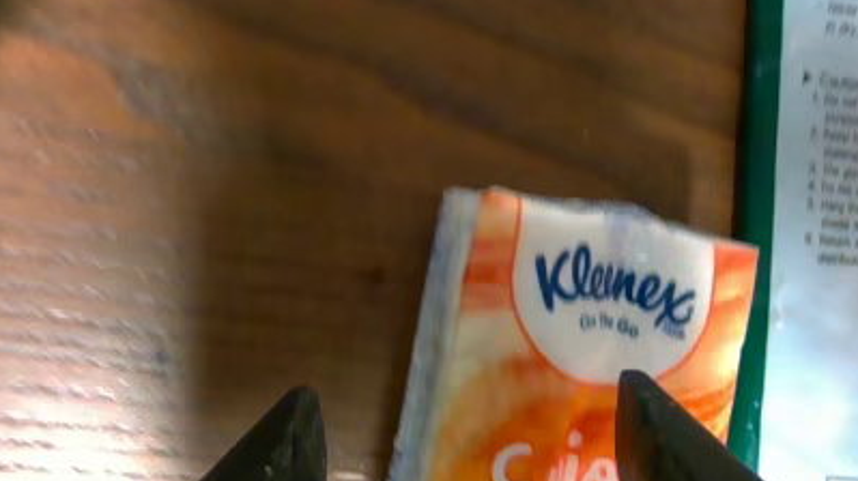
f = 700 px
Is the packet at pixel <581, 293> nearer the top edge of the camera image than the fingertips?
yes
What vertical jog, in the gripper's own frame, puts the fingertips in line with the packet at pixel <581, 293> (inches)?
up by 0.5
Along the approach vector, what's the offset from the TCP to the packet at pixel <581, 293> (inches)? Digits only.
0.6
